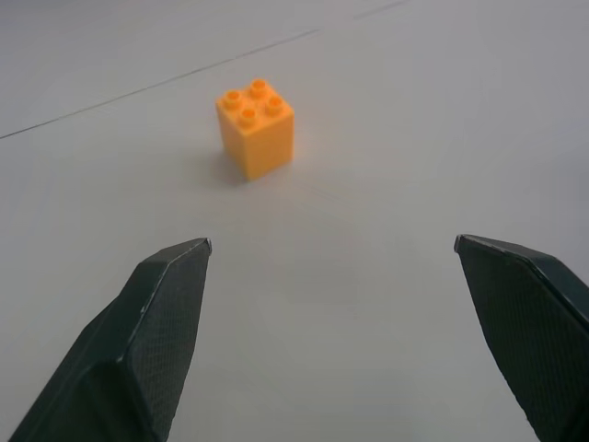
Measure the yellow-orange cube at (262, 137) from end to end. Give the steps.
Physical size ≈ 4.6 cm
Edges: (243, 89), (274, 168)
Apparent size = sqrt((274 - 243)^2 + (168 - 89)^2) = 85 px
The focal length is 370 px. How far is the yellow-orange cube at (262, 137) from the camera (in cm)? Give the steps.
Distance = focal length * physical size / apparent size = 370 * 4.6 / 85 = 20.0 cm
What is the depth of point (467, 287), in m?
0.115
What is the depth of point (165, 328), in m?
0.068
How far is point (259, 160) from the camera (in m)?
0.201
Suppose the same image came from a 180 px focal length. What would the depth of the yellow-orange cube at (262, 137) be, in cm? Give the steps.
Distance = focal length * physical size / apparent size = 180 * 4.6 / 85 = 9.7 cm
